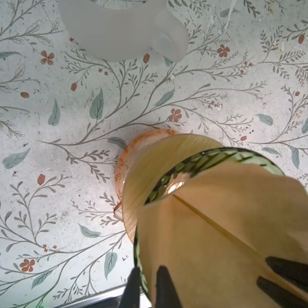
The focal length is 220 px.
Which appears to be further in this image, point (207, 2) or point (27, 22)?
point (207, 2)

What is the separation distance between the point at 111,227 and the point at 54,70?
176 millimetres

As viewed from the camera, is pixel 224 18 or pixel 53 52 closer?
pixel 53 52

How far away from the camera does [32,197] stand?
0.244 m

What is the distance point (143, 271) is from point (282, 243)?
7.8 centimetres

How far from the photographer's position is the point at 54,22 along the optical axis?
0.222 metres

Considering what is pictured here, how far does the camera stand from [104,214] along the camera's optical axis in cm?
26.2

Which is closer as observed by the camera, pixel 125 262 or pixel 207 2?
pixel 207 2

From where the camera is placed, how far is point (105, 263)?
0.893 feet

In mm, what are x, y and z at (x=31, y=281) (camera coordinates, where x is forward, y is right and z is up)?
(258, -144, -140)

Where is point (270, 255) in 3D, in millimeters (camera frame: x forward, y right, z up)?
(126, 65, -53)

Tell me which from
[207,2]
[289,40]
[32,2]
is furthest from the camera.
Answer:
[289,40]

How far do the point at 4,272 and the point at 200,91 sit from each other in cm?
29.9

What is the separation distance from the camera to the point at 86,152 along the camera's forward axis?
0.812 ft

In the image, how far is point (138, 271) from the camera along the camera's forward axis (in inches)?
3.53

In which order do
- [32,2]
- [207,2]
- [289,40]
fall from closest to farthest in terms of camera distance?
[32,2] → [207,2] → [289,40]

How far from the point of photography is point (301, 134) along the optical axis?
0.297m

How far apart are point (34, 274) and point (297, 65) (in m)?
0.394

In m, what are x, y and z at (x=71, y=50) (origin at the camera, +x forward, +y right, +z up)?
(0.229, -0.086, 0.101)

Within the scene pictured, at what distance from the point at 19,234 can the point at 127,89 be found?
0.194 metres

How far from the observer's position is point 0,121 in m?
0.226

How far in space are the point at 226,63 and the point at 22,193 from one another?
0.268 metres

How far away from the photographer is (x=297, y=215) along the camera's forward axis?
118mm
